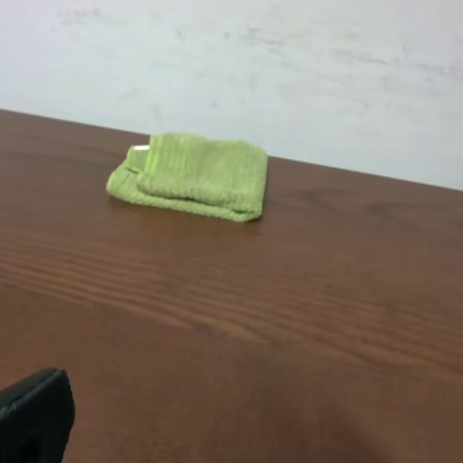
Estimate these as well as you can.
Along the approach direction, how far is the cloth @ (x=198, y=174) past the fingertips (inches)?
Estimated 15.5 inches.
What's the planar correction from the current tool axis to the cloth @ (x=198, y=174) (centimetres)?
Move 7.8 centimetres left and 7.4 centimetres down.
